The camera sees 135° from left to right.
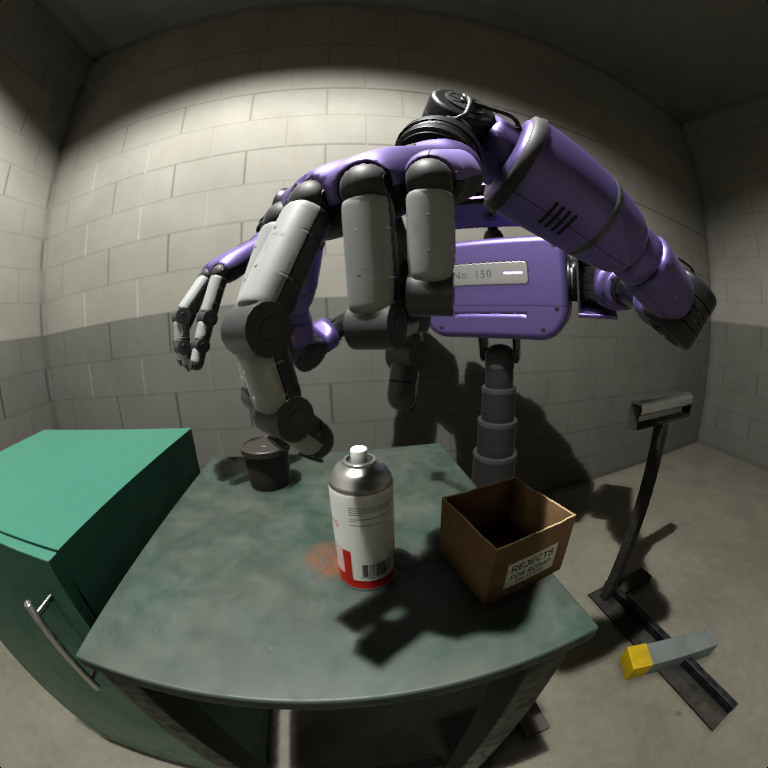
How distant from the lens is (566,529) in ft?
0.946

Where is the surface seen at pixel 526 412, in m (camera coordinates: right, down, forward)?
(0.818, 0.164, 1.752)

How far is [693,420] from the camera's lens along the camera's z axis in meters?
2.132

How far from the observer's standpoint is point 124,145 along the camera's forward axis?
1090 mm

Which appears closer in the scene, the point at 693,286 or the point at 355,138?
the point at 693,286

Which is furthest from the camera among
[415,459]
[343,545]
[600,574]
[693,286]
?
[600,574]

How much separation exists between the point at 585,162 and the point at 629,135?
9.037 ft

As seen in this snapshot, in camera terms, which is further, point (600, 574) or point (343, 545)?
point (600, 574)

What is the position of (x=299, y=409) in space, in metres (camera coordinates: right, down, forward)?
(-0.045, 0.014, 0.171)

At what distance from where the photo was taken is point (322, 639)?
0.778 ft

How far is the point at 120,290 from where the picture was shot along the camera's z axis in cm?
127.6

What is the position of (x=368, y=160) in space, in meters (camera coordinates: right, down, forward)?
(-0.008, -0.121, 0.149)

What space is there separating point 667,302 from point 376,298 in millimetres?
448

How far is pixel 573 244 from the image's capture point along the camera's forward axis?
322 mm

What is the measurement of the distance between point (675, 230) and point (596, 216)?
284.9 cm

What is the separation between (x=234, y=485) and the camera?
21.21 inches

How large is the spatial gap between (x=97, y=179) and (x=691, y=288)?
2.488 metres

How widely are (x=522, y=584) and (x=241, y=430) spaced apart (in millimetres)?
1509

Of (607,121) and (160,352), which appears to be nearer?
(160,352)

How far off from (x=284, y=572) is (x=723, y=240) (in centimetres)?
385.3

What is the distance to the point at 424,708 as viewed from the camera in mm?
641

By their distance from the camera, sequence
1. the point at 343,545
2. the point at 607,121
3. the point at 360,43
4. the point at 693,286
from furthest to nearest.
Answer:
the point at 607,121
the point at 360,43
the point at 693,286
the point at 343,545

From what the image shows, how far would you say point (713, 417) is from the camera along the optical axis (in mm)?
2008
